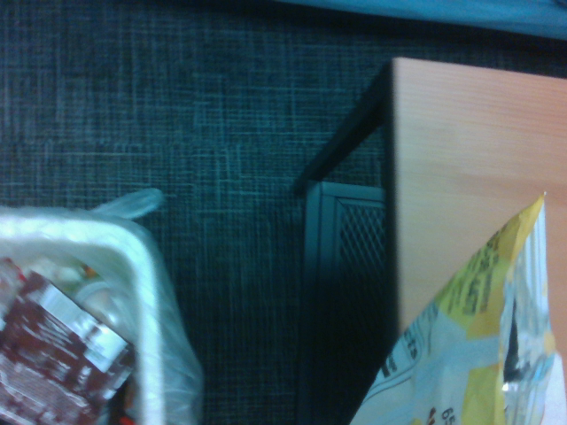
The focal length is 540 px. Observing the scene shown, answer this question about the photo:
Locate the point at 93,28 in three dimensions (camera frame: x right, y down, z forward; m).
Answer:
(-0.287, -0.269, 0.816)

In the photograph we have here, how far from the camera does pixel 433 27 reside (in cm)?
89.1

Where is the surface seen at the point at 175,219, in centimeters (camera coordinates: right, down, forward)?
(-16.1, 1.7, 79.6)

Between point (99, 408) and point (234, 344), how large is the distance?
0.376 metres

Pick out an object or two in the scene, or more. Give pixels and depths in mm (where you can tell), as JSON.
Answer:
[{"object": "carpet", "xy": [205, 133], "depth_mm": 818}, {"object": "bag", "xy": [478, 345]}]

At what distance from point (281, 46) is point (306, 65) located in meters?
0.050

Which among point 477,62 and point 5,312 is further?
point 477,62

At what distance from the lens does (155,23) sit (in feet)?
2.719

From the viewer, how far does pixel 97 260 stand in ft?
1.375

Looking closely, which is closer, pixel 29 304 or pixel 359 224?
pixel 29 304

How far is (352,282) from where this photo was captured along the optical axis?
27.89 inches

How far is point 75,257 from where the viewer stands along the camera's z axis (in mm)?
423

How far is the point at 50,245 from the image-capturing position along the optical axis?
41.4 cm

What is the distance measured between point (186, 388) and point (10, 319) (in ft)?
0.483

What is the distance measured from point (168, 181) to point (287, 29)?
306 mm

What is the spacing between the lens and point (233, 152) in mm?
820

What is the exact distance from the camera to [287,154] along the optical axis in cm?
83.2
